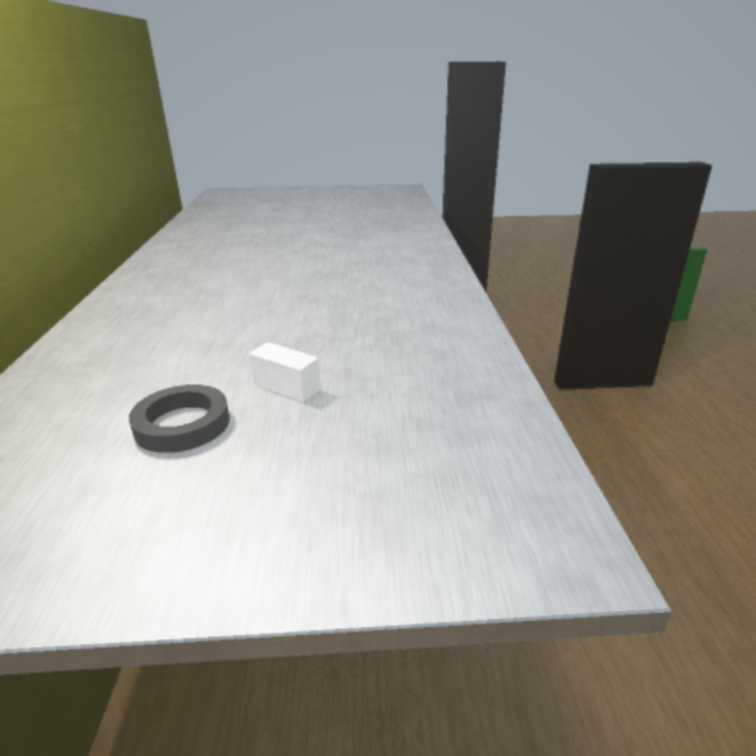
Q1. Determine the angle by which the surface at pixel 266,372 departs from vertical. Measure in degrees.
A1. 0

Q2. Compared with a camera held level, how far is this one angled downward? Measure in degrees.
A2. 30

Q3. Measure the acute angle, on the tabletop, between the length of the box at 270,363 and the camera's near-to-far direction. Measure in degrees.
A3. 57

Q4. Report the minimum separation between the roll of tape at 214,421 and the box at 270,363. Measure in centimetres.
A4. 6.0

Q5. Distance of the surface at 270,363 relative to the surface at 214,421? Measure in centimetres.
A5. 11.4

